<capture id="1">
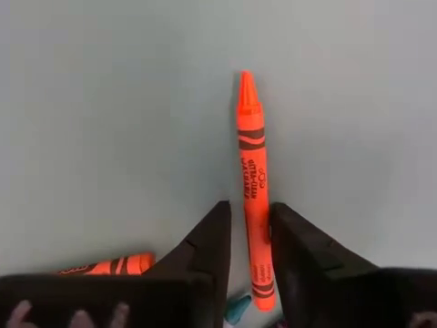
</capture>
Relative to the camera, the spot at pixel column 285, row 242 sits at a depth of 9 cm.
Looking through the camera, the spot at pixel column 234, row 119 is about 9 cm away.
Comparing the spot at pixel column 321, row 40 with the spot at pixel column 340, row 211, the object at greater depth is the spot at pixel column 340, row 211.
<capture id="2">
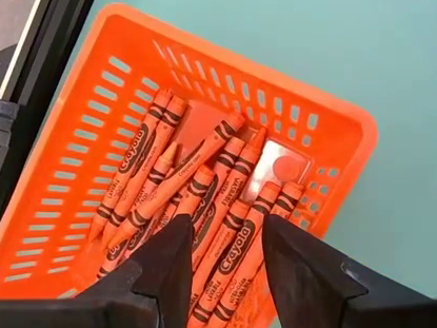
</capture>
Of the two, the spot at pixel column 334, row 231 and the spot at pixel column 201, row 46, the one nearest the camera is the spot at pixel column 201, row 46.
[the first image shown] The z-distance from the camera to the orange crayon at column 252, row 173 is 9 cm.
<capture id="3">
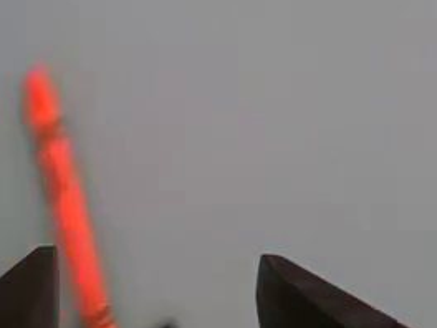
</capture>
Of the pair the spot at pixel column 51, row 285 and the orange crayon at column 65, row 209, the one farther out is the orange crayon at column 65, row 209.
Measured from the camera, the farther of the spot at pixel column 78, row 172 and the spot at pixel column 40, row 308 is the spot at pixel column 78, row 172.
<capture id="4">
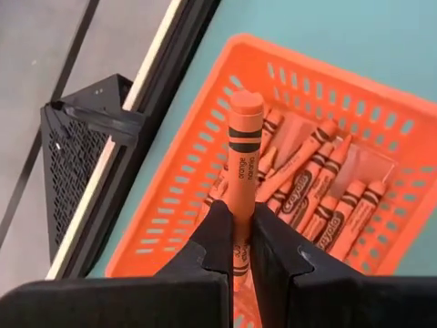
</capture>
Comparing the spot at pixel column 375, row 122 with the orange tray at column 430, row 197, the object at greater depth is the spot at pixel column 375, row 122.
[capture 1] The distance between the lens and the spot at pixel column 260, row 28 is 8 cm.
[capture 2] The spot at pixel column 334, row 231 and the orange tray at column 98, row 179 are 11 cm apart.
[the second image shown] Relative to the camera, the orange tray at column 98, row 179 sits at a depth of 16 cm.
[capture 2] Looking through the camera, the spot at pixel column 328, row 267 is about 7 cm away.
